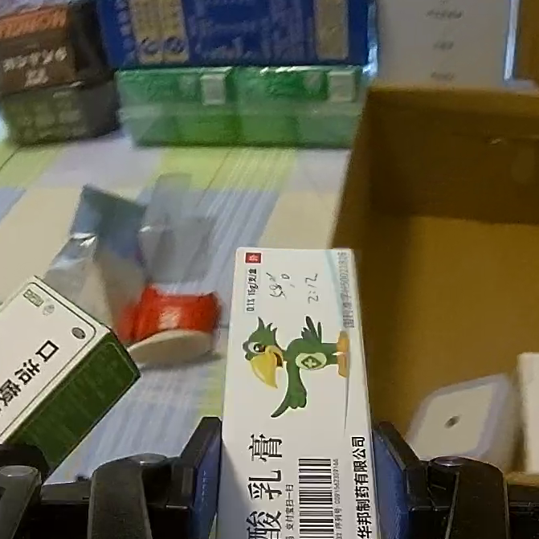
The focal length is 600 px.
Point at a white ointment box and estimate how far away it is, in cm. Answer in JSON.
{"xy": [299, 426], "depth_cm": 13.5}
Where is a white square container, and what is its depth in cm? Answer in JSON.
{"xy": [459, 426], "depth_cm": 30.9}
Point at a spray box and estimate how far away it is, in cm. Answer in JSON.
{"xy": [26, 378], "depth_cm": 18.8}
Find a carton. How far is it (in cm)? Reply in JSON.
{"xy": [467, 161], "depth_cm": 46.5}
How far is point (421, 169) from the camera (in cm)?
47.9
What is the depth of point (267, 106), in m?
0.577
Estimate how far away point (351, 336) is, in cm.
15.2
